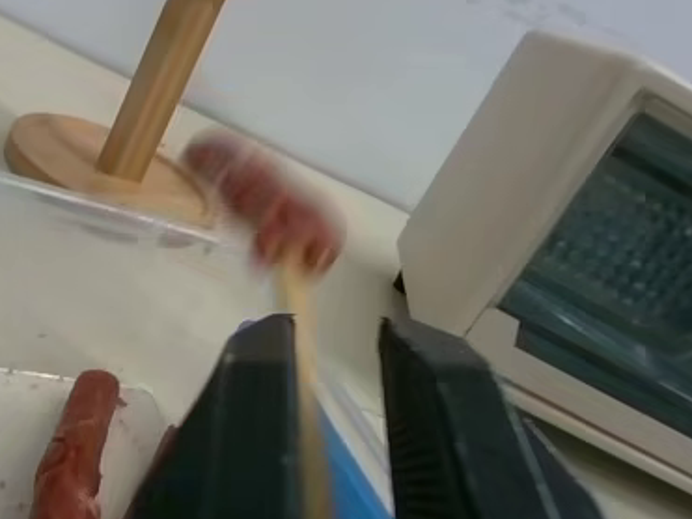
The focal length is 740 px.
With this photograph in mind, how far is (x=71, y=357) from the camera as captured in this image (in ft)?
0.797

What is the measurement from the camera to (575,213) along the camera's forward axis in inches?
14.51

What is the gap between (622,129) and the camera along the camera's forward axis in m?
0.356

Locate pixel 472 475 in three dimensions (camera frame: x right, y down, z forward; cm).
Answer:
(1.1, 1.9, 6.5)

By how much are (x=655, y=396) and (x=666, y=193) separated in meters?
0.106

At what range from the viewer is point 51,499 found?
179 mm

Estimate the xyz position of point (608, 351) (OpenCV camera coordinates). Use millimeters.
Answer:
(131, 48, 380)

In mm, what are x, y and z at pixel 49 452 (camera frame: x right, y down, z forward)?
(-84, 55, 197)

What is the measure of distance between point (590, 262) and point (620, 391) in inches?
2.72

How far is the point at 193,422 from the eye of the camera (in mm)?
69

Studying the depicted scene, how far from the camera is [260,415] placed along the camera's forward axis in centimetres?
6.9

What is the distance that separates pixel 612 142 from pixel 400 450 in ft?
1.017

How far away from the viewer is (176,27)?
374 mm

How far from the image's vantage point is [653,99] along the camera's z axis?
0.346 meters

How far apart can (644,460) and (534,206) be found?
0.484ft

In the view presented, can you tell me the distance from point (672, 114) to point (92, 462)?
0.948ft

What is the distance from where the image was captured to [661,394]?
0.386m
